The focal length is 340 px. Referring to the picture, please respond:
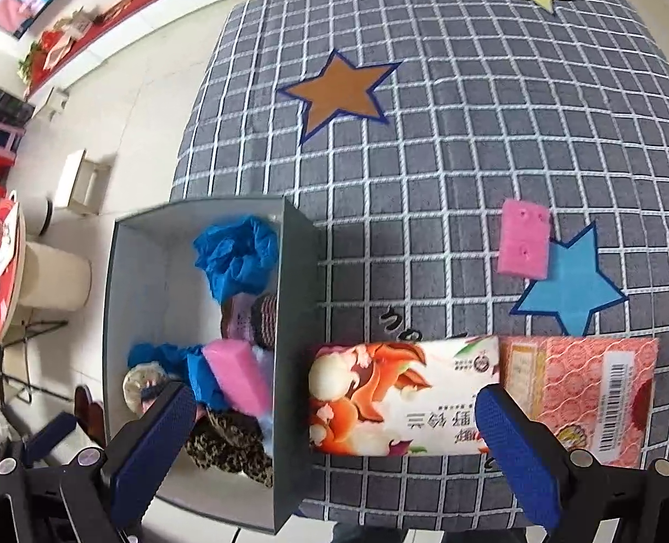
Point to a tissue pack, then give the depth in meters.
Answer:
(402,397), 0.237 meters

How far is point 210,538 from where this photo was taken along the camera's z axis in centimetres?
89.0

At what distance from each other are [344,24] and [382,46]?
0.08 metres

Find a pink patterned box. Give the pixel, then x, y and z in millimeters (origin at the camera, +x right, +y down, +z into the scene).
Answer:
(588, 397), at (132, 63, 130)

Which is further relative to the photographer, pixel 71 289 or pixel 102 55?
pixel 102 55

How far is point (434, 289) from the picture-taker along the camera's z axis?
0.31 meters

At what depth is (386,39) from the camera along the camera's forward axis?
37.3 cm

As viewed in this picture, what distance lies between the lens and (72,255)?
1.20m

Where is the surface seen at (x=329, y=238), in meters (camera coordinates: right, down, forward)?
(-0.005, -0.034, 0.348)

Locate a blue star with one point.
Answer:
[572,285]

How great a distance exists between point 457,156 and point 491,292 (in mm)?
144

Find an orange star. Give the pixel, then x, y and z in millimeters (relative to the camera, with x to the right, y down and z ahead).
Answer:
(339,91), at (6, -221, 376)

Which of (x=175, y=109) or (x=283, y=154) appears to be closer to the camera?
(x=283, y=154)

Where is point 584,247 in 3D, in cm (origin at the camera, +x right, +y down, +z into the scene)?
(24.9, -2.7, 27.1)

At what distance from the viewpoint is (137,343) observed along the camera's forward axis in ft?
1.09

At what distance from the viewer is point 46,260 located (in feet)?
3.35

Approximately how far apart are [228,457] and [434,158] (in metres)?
0.37

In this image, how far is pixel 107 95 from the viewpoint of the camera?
151.7cm

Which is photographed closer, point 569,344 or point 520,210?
point 569,344

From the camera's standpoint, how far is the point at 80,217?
1353mm

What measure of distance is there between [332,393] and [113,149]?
1714 mm
